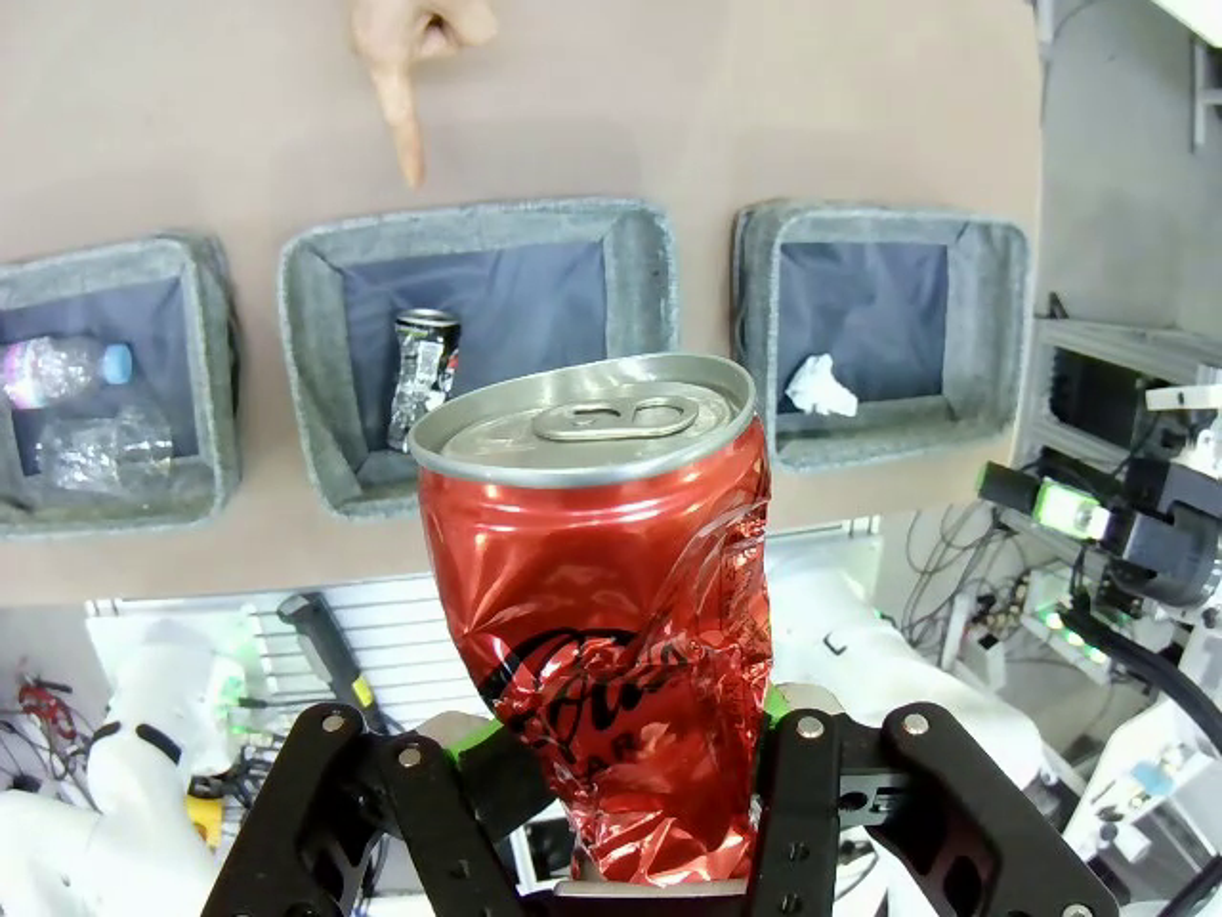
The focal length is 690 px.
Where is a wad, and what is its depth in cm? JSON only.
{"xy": [821, 386], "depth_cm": 61.1}
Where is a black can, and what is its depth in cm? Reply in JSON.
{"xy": [421, 377], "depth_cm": 51.2}
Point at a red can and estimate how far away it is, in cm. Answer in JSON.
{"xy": [611, 602], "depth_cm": 9.2}
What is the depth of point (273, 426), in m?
0.538
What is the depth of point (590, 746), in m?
0.100
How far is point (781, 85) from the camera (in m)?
0.538
